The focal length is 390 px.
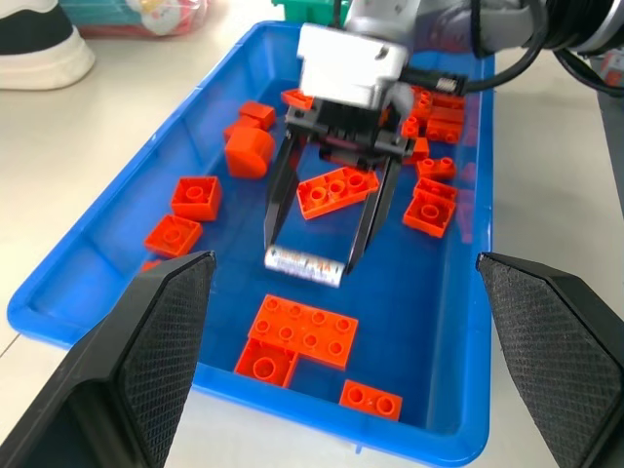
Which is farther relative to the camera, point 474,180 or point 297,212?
point 297,212

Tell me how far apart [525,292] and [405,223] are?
0.193m

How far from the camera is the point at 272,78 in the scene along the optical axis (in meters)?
0.394

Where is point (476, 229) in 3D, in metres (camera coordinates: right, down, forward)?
(0.087, -0.004, 0.203)

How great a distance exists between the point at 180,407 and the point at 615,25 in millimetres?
299

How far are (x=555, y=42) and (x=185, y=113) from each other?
0.249m

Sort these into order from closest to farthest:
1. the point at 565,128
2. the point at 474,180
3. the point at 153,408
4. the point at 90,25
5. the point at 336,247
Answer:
the point at 153,408 < the point at 474,180 < the point at 336,247 < the point at 565,128 < the point at 90,25

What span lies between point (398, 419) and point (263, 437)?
0.226ft

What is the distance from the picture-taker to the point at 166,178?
264mm

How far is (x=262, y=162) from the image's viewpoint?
0.951ft

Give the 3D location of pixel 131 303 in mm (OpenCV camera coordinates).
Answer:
(-32, 12, 68)

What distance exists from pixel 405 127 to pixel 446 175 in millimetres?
61

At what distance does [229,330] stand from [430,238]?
0.477ft

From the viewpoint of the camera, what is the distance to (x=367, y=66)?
0.519 feet

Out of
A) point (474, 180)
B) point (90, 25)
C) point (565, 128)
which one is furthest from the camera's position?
point (90, 25)

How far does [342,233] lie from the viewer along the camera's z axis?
0.267 metres

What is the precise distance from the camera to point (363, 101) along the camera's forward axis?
16.9 centimetres

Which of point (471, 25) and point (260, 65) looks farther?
point (260, 65)

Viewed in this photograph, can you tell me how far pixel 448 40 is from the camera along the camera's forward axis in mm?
229

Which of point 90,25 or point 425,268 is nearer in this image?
point 425,268

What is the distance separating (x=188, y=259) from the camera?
0.280 ft

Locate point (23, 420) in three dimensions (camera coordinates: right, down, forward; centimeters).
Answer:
(-4.0, 2.6, 5.2)

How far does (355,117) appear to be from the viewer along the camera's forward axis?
0.671 ft
